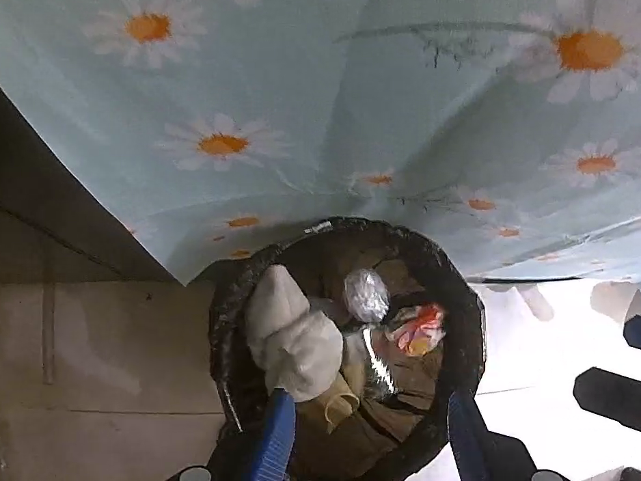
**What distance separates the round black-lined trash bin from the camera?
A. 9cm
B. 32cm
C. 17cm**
B

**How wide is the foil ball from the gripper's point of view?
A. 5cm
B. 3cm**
A

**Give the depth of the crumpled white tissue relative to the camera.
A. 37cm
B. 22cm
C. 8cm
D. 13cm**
A

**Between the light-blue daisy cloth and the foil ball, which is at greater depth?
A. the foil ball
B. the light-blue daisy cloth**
A

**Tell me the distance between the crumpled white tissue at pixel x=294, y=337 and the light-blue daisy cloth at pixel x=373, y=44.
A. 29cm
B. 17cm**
A

